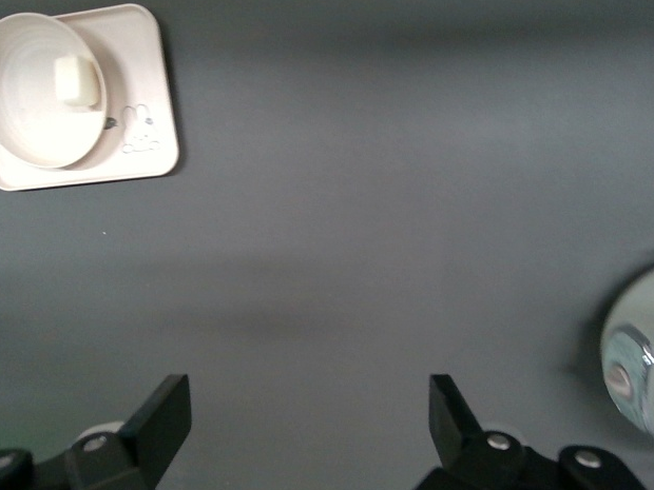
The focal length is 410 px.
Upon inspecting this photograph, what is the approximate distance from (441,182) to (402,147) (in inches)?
2.72

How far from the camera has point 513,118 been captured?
503 millimetres

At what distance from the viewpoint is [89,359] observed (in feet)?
2.169

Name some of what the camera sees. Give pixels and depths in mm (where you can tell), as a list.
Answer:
- tray (148, 96): 556 mm
- glass lid (633, 370)
- bun (76, 78): 543 mm
- plate (24, 108): 585 mm

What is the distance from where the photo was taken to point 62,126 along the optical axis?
58.3cm

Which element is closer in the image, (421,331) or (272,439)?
(421,331)

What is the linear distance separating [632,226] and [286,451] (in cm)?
59.3

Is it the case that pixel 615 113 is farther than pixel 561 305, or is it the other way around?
pixel 561 305

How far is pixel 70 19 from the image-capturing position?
54.9cm

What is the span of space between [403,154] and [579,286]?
29.2cm

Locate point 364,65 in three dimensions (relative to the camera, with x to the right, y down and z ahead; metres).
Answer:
(0.047, -0.227, 0.514)

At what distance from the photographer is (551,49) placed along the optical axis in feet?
1.580

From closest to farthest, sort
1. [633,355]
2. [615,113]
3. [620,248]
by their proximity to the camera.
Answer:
[633,355], [615,113], [620,248]

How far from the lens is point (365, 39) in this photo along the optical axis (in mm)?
507

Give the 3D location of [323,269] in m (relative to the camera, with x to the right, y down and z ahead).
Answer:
(-0.005, 0.034, 0.578)

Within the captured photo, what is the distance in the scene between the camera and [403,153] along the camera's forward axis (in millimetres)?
530

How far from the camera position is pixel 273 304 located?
0.599 meters

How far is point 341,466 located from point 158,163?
539mm
